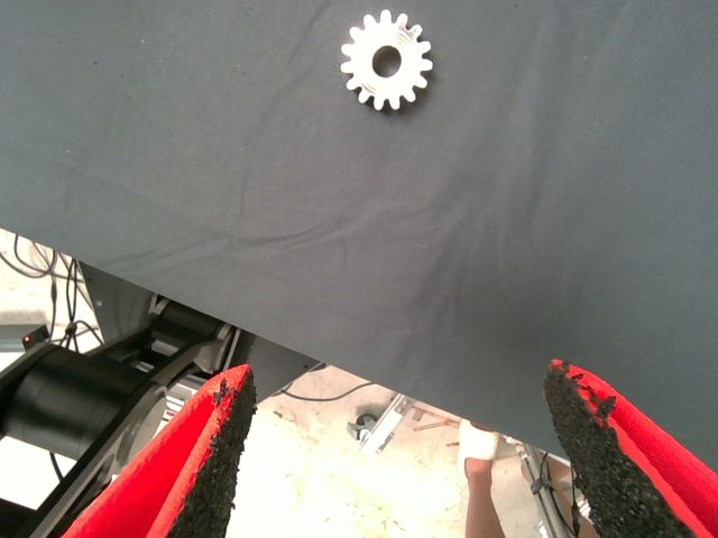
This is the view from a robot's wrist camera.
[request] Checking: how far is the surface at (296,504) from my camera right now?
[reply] approx. 156.6 centimetres
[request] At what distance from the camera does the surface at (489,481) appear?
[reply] approx. 134.4 centimetres
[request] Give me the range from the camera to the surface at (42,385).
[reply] approx. 52.3 centimetres
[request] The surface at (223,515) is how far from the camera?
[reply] approx. 7.6 centimetres
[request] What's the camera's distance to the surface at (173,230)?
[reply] approx. 30.8 centimetres
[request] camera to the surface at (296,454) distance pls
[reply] approx. 150.3 centimetres
